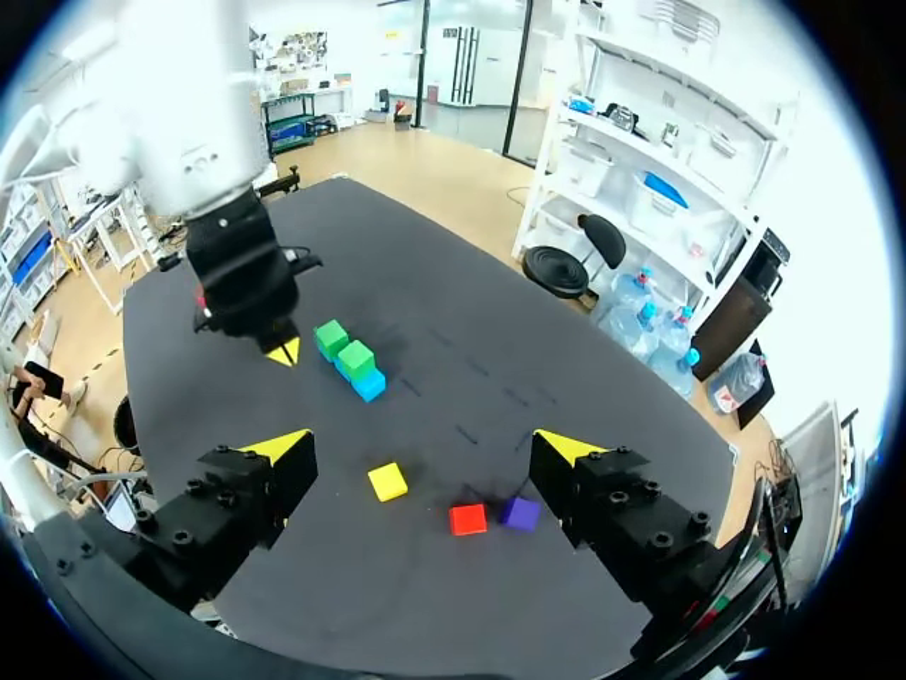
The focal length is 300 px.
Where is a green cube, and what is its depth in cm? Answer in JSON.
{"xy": [357, 360], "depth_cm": 31.5}
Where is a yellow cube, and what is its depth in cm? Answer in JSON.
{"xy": [388, 482], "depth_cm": 26.3}
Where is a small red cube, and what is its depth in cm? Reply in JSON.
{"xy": [467, 517], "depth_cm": 24.6}
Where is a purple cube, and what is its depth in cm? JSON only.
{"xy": [520, 513], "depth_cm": 25.0}
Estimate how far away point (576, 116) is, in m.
1.007
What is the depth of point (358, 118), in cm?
366.4
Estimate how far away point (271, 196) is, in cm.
211.2
